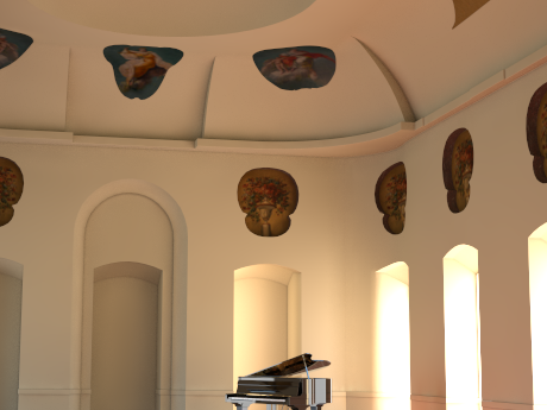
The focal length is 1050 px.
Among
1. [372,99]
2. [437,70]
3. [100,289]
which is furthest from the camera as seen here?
[100,289]

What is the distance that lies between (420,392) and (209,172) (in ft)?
18.6

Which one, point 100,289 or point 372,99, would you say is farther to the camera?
point 100,289

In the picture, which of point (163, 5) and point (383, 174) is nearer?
point (163, 5)

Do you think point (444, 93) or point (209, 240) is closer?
point (444, 93)

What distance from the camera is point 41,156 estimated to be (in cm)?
1944

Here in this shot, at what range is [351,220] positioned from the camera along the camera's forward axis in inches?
812

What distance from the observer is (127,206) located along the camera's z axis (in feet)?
65.9

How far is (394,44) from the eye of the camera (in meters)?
17.7

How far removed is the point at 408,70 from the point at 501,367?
17.8 ft

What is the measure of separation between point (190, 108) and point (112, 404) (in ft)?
19.3

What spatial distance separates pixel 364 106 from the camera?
19363mm

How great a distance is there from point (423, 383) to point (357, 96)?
5249 millimetres

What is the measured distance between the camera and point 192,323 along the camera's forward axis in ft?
64.5

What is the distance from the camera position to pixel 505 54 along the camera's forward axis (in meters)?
15.3

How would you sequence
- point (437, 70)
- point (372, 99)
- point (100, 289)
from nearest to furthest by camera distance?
1. point (437, 70)
2. point (372, 99)
3. point (100, 289)

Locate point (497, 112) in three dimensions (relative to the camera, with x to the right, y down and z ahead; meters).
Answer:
(3.28, -1.36, 15.78)

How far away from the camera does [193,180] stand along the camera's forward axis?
790 inches

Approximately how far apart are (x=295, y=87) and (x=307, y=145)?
3.72ft

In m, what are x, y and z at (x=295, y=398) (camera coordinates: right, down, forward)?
(0.32, 2.87, 15.65)

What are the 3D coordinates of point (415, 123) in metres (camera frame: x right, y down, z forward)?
(2.45, -1.42, 18.50)

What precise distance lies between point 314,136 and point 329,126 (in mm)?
362

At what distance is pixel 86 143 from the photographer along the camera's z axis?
1951 centimetres
